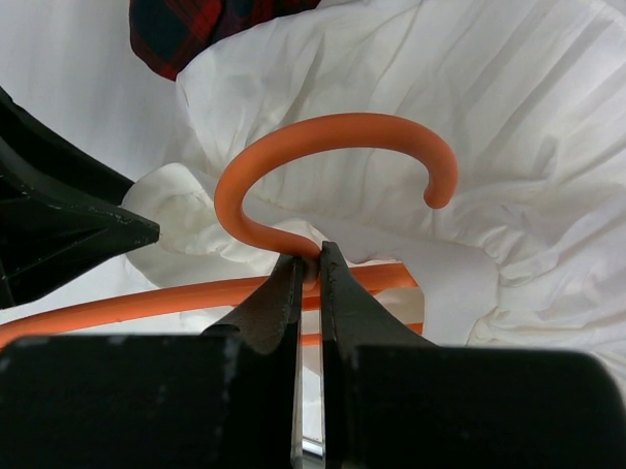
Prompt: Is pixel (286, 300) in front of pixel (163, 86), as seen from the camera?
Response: Yes.

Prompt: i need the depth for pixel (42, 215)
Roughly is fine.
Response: Judging by eye, pixel (42, 215) is 18 cm from the camera.

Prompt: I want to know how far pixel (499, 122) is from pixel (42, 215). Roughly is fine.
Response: Pixel (499, 122) and pixel (42, 215) sit about 26 cm from each other.

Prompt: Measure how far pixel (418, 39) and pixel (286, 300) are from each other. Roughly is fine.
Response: The vector from pixel (418, 39) to pixel (286, 300) has a length of 19 cm.

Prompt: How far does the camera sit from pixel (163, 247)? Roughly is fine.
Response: The camera sees pixel (163, 247) at a depth of 24 cm.

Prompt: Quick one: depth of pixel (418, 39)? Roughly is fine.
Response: In camera coordinates, pixel (418, 39) has a depth of 23 cm.

